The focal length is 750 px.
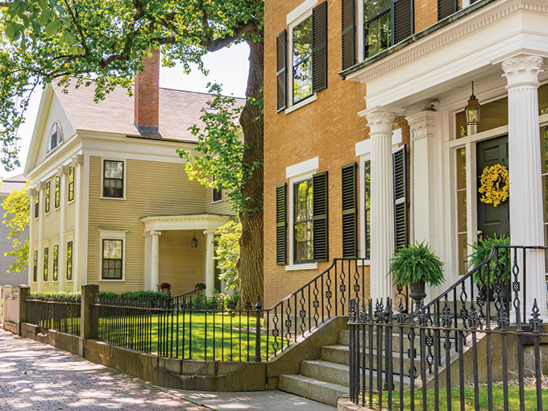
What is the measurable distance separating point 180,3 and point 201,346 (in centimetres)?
1330

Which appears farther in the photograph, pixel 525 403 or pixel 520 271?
pixel 520 271

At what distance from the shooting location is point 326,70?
14730 millimetres

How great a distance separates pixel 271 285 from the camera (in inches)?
654

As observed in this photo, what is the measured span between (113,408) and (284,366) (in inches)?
103

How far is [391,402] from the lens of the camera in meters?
6.65

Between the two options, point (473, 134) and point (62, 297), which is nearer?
point (473, 134)

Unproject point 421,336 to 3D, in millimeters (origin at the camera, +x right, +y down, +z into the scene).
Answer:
(1282, 1135, 6474)

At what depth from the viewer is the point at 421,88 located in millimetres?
10479

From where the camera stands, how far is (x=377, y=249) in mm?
11379

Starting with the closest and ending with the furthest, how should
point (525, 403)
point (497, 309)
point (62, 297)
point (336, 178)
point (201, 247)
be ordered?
1. point (525, 403)
2. point (497, 309)
3. point (336, 178)
4. point (62, 297)
5. point (201, 247)

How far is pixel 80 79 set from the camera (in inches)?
945

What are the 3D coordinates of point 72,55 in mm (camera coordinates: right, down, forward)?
(-5974, -4449, 22278)

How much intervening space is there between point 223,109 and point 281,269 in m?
10.8

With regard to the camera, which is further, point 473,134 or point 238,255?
point 238,255

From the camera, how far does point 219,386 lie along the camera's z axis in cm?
1087

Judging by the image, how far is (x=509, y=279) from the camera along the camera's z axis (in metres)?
8.79

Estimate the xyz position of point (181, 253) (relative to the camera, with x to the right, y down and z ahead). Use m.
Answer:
(-4.20, 2.18, 34.24)

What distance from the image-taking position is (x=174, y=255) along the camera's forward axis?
3409 centimetres

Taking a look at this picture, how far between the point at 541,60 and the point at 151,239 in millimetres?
26151

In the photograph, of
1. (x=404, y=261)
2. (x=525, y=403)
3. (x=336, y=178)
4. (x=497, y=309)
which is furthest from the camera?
(x=336, y=178)

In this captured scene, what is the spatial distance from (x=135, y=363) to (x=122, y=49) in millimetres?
12888

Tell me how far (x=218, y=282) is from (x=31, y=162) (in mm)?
15355
